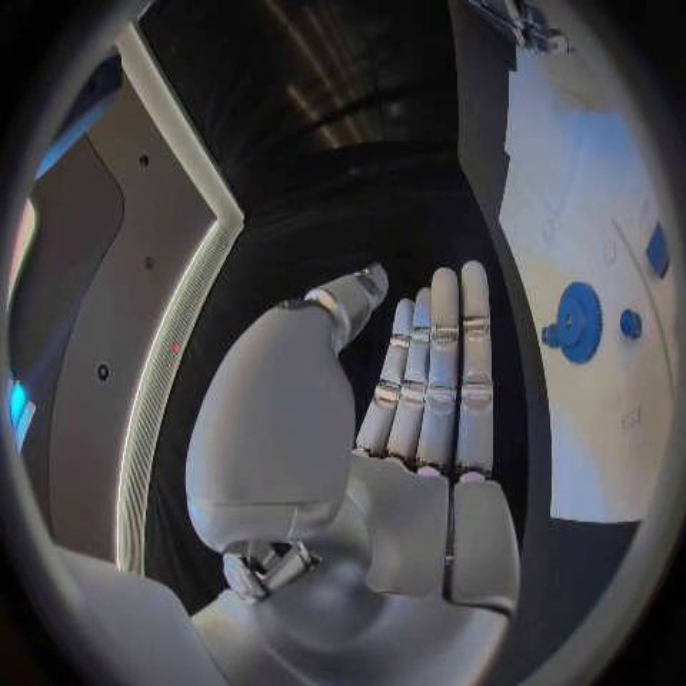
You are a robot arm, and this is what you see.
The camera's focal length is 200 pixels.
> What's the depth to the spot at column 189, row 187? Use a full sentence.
The depth of the spot at column 189, row 187 is 116.7 centimeters.
